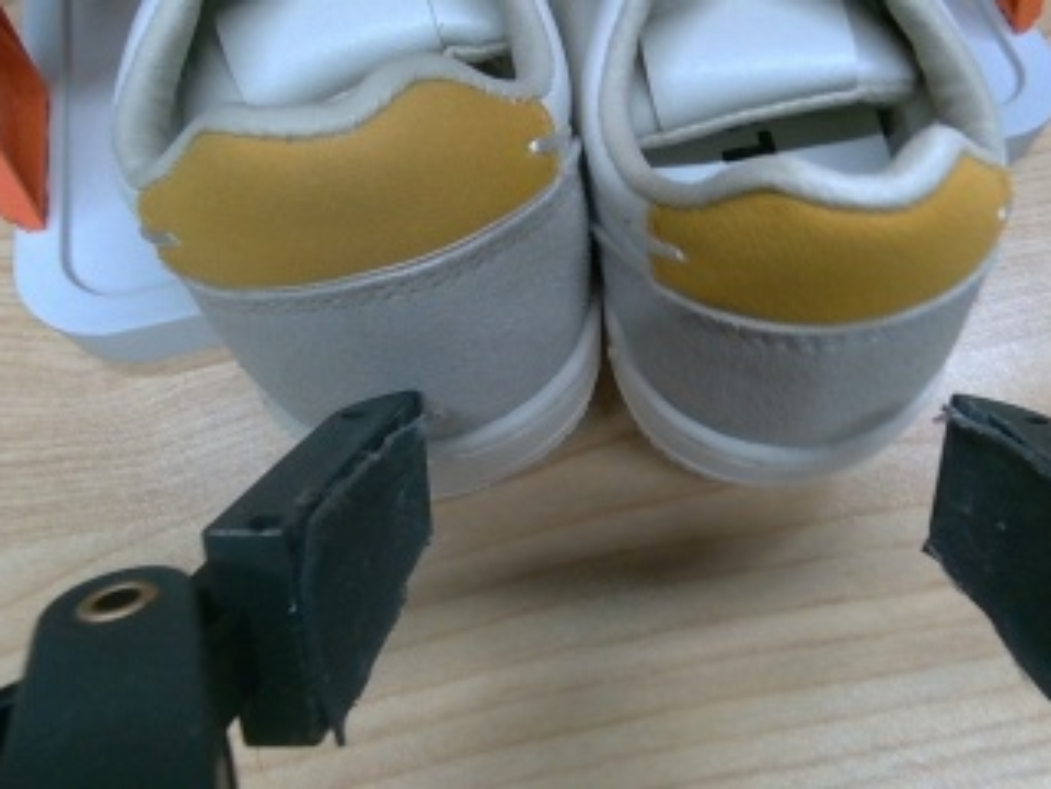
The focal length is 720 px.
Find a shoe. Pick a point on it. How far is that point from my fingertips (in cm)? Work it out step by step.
Where the fingertips would meet: at (675, 442), depth: about 11.4 cm
Shoe: at (789, 129), depth: about 9.1 cm
Ahead = object depth - fingertip depth = 9.1 - 11.4 = -2.3 cm
Right of the fingertips: about 1.3 cm
Down from the fingertips: about -4.1 cm
Straight-line distance = sqrt(ahead^2 + right^2 + down^2) = sqrt((-2.3)^2 + 1.3^2 + (-4.1)^2) = 4.9 cm
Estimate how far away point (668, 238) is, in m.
0.08
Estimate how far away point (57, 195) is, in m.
0.15
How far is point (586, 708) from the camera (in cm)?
12.9
